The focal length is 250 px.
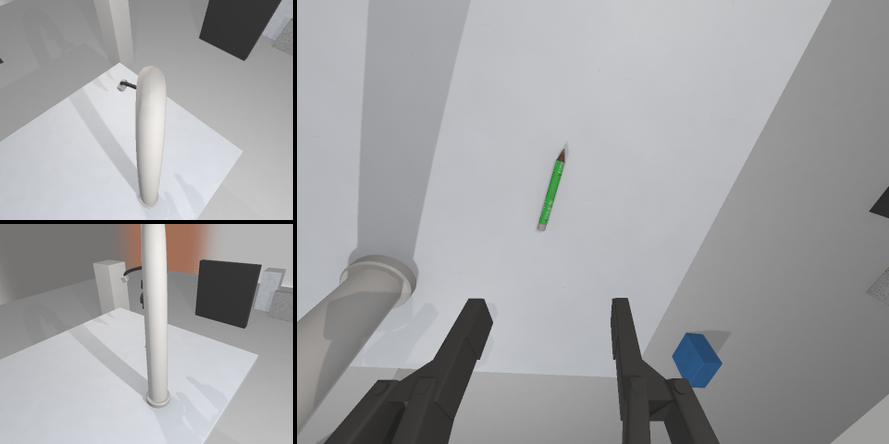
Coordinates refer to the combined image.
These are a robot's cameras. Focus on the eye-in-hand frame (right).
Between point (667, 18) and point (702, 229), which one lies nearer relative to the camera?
point (667, 18)

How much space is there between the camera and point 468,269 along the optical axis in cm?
39.2

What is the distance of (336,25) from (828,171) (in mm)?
2047

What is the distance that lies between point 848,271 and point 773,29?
2.393 metres

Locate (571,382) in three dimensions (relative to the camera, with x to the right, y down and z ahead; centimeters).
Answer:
(-17.1, 126.2, 193.4)

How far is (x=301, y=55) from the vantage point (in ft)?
0.838

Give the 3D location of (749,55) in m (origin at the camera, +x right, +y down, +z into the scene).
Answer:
(0.204, -0.218, 0.321)

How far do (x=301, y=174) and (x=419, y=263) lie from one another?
170mm

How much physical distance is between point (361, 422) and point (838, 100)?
1933 millimetres

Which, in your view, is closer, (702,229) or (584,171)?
(584,171)

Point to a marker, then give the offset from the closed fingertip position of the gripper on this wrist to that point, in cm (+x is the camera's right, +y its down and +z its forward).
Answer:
(552, 191), offset (-3.6, -8.8, 22.0)

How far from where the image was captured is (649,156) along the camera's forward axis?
358 mm

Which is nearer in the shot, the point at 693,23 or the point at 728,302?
the point at 693,23

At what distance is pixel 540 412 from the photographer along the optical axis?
6.690 ft

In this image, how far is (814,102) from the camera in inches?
49.69

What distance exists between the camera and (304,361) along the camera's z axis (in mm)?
229

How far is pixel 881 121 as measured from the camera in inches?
53.78

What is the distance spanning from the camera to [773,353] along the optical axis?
2197mm
